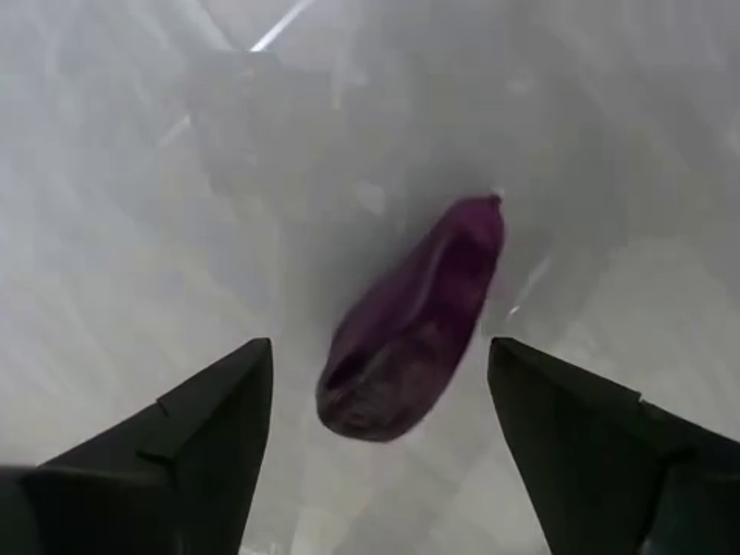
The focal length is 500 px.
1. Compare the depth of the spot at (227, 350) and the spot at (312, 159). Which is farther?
the spot at (227, 350)
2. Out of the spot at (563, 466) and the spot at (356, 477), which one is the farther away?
the spot at (356, 477)
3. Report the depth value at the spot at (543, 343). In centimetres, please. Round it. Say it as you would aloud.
thirteen centimetres
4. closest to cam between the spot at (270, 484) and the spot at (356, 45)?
the spot at (356, 45)
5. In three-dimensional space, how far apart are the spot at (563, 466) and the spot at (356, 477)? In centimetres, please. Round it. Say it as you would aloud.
nine centimetres
